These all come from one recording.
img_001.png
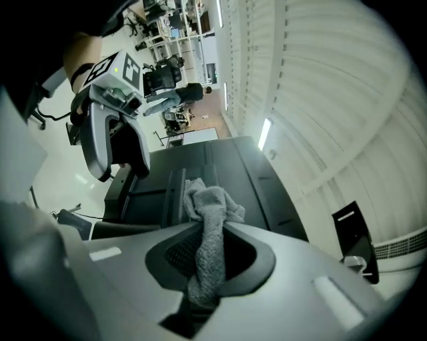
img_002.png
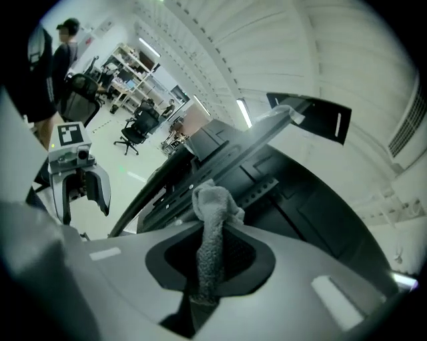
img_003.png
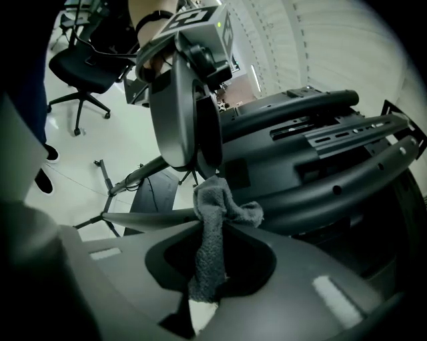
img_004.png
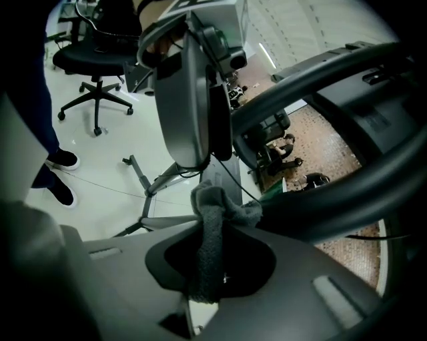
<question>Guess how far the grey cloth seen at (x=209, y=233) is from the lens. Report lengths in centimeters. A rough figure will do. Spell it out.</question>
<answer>Nine centimetres</answer>
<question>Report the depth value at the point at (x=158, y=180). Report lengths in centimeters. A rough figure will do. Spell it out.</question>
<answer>Forty-four centimetres</answer>
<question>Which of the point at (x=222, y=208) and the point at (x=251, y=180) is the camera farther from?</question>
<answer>The point at (x=251, y=180)</answer>
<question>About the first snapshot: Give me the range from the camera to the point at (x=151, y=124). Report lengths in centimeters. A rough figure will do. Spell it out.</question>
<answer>Two hundred forty-eight centimetres</answer>
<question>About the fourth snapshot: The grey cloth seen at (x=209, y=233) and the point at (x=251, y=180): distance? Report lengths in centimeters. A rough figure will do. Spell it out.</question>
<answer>Two hundred forty-seven centimetres</answer>
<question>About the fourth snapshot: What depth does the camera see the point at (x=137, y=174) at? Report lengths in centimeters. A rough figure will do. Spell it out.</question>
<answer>Fifty-nine centimetres</answer>
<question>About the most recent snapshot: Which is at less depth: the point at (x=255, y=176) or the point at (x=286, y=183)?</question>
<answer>The point at (x=286, y=183)</answer>
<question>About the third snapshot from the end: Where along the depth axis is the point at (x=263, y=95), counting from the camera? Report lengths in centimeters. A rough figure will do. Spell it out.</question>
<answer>One hundred fifty-four centimetres</answer>
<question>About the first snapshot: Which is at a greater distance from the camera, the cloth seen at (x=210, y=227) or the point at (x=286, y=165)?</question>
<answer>The point at (x=286, y=165)</answer>
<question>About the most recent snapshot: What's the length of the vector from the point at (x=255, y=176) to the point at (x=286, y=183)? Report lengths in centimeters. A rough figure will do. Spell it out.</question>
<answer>Eighty-one centimetres</answer>
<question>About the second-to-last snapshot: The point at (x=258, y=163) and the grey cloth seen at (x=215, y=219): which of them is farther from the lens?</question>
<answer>The point at (x=258, y=163)</answer>
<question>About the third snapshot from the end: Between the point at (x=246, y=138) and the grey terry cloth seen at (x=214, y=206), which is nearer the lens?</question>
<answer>The grey terry cloth seen at (x=214, y=206)</answer>
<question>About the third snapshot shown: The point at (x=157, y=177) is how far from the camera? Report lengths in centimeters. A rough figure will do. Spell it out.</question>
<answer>Fifty-one centimetres</answer>
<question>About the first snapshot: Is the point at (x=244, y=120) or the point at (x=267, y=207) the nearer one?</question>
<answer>The point at (x=267, y=207)</answer>
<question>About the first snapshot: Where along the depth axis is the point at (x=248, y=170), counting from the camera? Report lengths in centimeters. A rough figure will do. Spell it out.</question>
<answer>Thirty-five centimetres</answer>
